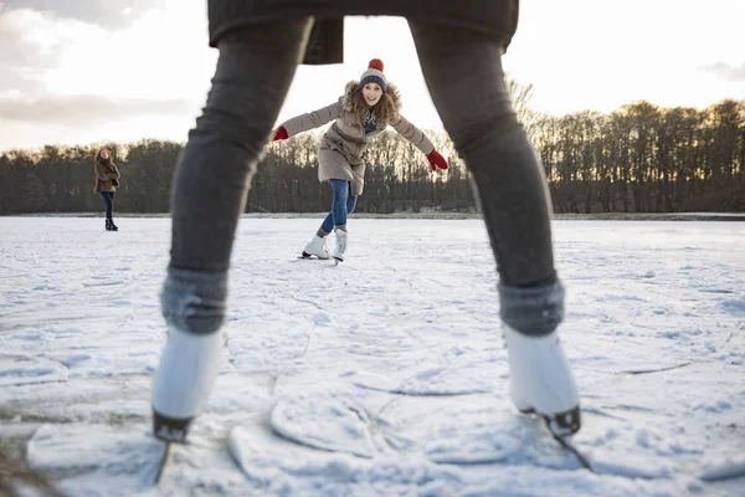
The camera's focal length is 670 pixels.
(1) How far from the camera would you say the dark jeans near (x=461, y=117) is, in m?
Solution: 1.39 m
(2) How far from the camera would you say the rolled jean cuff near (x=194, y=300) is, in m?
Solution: 1.30 m
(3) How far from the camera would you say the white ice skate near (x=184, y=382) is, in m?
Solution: 1.31 m
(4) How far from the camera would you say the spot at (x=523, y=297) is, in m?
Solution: 1.33 m
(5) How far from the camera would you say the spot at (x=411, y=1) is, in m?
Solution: 1.30 m
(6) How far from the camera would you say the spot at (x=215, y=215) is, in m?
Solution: 1.31 m
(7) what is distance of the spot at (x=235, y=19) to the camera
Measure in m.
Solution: 1.31 m
